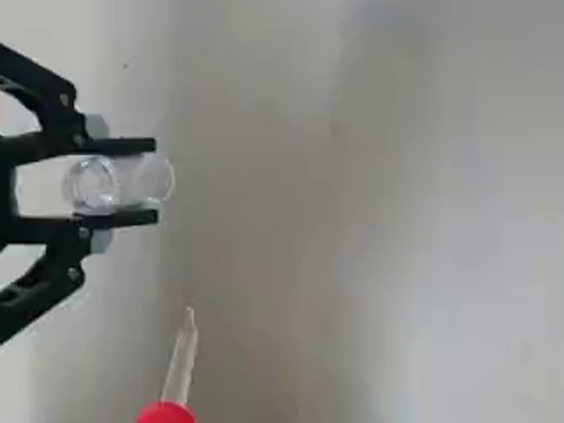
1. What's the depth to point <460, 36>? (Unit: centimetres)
I'd say 40 centimetres.
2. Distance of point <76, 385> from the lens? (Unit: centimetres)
55 centimetres or so.
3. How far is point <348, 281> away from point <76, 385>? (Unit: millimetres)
The distance is about 261 millimetres.
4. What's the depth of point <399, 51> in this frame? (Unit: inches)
About 16 inches.
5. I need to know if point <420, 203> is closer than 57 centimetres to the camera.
yes
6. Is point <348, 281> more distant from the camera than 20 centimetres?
yes
